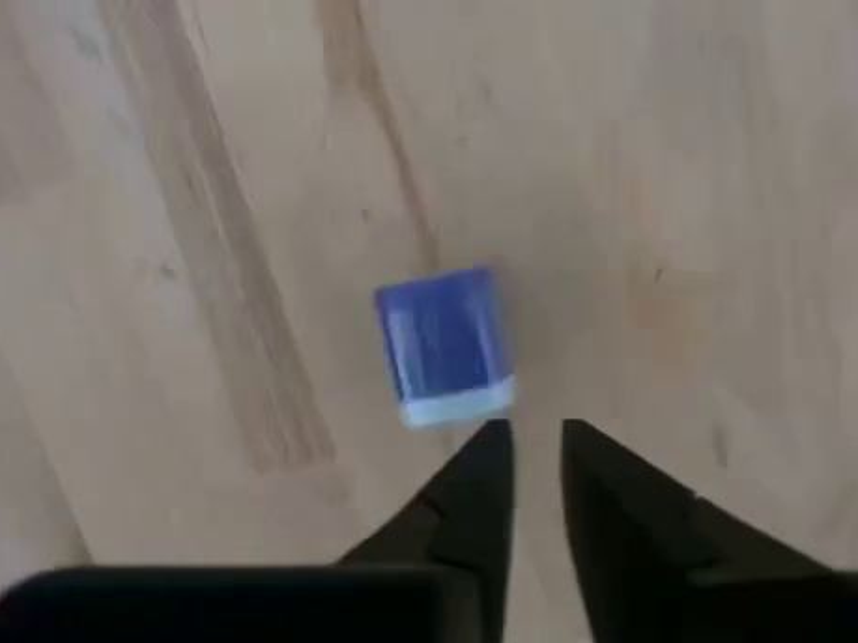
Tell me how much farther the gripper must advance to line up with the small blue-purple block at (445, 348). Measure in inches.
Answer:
1.2 in
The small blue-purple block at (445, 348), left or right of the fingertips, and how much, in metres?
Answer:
0.017 m left
